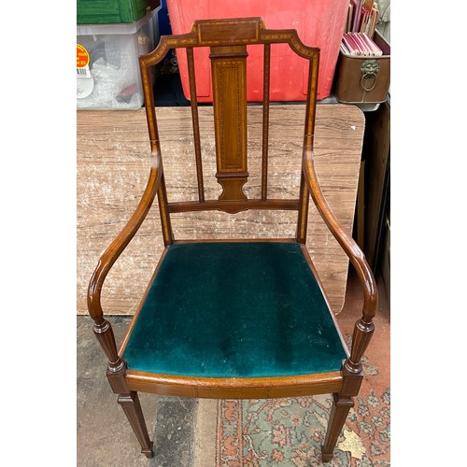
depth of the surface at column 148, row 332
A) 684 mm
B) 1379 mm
B
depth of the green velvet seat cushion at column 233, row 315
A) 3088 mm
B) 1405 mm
B
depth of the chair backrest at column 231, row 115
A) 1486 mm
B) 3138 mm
A
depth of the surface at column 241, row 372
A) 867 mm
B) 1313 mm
B
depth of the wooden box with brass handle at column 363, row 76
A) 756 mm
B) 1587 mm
B
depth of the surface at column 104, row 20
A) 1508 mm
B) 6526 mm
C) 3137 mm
A
